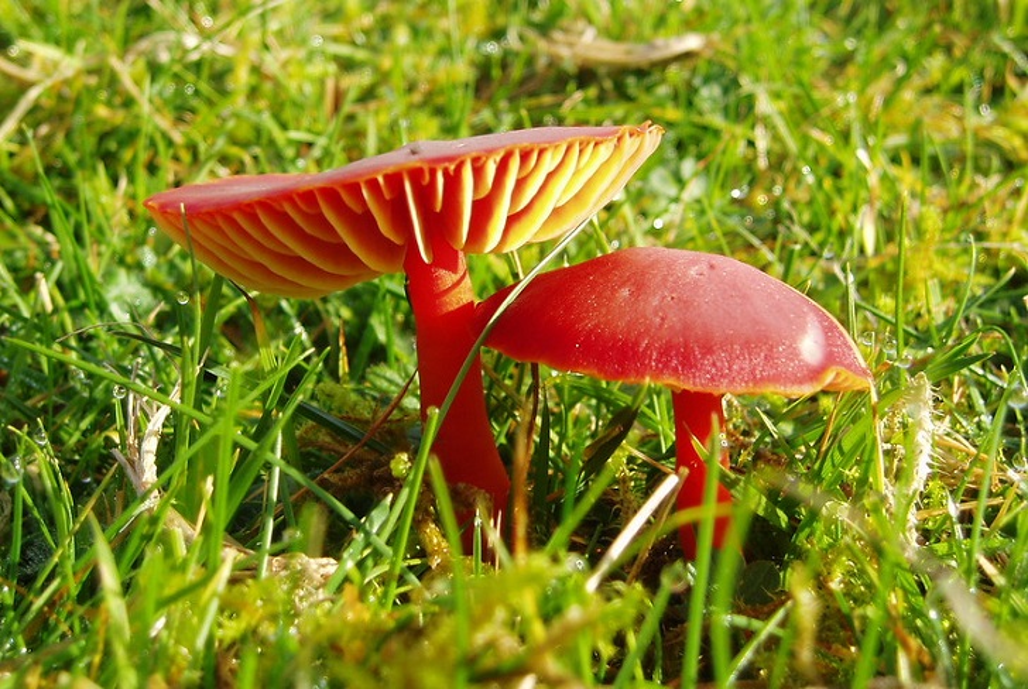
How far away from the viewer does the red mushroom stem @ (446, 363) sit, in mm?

122

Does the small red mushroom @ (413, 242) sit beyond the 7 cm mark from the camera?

yes

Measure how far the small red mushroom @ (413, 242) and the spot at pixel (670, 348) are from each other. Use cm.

2.7

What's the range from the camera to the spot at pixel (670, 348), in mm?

104

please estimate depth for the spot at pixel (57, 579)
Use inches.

4.1

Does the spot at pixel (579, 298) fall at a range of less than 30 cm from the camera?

yes

